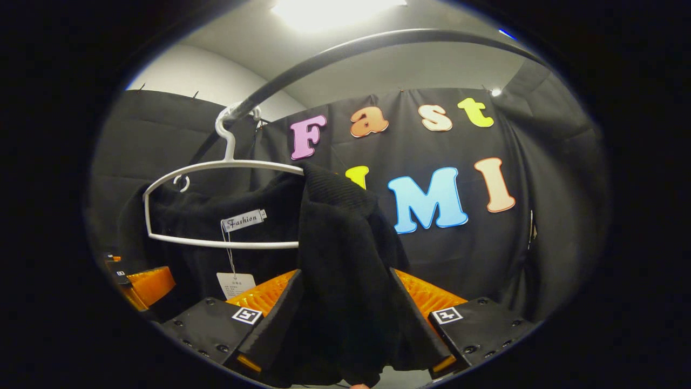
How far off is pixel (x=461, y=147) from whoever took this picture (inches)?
28.7 in, roughly.
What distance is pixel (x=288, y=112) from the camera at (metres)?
2.307 m, roughly.
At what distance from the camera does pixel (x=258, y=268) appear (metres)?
Estimated at 0.157 m.
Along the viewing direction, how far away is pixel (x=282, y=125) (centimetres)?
About 111.7 cm from the camera.
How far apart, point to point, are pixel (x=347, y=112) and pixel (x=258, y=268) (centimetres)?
That's roughly 120.9 cm.
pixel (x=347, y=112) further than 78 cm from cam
yes
